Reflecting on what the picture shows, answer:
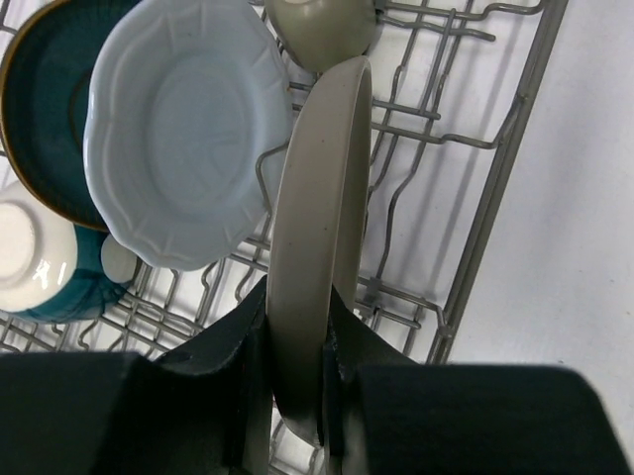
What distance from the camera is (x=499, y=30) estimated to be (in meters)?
0.25

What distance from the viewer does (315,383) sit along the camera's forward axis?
0.09m

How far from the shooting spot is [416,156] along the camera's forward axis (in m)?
0.26

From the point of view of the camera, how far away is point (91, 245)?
0.858 ft

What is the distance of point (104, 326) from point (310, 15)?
0.28 m

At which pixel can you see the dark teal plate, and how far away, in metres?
(40, 109), 0.199 metres

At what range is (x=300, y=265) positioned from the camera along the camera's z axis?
8.8cm

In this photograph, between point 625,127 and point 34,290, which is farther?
point 34,290

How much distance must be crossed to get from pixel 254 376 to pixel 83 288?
0.772 ft

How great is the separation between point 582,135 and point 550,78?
4.1cm

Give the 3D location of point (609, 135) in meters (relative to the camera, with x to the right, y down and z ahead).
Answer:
(0.175, -0.063, 0.228)

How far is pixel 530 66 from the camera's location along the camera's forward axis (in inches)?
9.57

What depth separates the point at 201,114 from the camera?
0.21 metres

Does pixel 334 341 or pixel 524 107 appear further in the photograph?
pixel 524 107

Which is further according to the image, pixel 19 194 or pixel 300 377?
pixel 19 194

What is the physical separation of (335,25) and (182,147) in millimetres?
121

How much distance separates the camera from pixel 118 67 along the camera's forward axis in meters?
0.16

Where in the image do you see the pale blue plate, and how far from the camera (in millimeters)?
(184, 129), 202 millimeters

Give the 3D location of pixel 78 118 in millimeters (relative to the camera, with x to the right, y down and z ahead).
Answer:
(-134, -69, 218)
